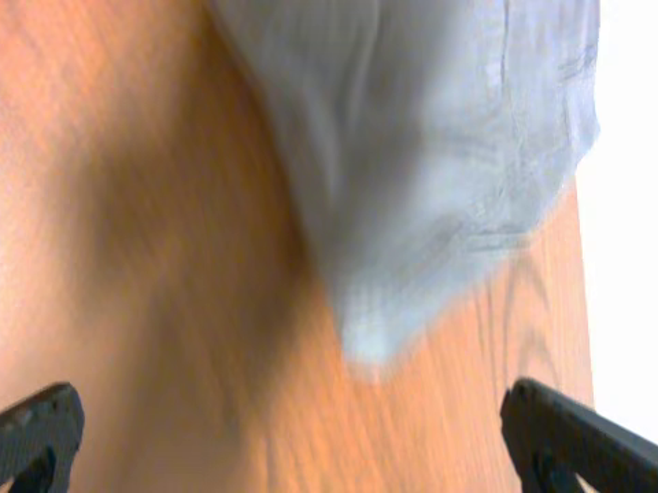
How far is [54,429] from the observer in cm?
8.1

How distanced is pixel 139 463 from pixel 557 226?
0.355 m

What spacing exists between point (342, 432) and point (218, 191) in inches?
6.94

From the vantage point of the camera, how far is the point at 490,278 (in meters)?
0.346

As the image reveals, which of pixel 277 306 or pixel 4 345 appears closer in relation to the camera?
pixel 4 345

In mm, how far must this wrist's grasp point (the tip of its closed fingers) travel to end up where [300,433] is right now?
186

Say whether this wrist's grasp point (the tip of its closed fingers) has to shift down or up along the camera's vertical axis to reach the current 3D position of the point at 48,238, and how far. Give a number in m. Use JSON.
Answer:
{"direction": "up", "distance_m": 0.037}

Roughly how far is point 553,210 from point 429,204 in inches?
6.82

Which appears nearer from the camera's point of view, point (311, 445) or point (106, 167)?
point (106, 167)

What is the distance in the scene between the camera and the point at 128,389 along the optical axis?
0.194 meters

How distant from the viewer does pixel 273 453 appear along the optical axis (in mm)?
254

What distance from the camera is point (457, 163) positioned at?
25.8 cm

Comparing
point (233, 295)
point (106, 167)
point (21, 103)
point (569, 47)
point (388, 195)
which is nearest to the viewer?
point (21, 103)

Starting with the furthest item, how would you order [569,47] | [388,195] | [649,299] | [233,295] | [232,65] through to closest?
[649,299], [569,47], [388,195], [233,295], [232,65]

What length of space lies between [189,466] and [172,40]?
0.665 ft

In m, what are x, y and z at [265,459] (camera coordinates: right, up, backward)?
(-0.037, -0.122, -0.251)

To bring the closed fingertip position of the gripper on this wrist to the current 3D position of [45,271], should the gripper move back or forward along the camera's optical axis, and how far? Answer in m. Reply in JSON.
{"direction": "forward", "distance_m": 0.070}

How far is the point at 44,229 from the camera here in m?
0.162

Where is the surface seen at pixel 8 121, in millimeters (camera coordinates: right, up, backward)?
(-114, 45, -148)

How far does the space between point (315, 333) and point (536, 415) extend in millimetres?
177

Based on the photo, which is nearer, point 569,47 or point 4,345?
point 4,345

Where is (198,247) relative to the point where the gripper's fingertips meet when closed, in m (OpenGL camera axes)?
(-0.052, 0.034, -0.107)

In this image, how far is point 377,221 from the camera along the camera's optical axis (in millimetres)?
260

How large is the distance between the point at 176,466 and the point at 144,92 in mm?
179

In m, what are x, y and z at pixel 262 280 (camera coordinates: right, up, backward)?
(-0.034, -0.017, -0.226)

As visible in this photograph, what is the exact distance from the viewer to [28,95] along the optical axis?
0.493 ft

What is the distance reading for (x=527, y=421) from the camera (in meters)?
0.088
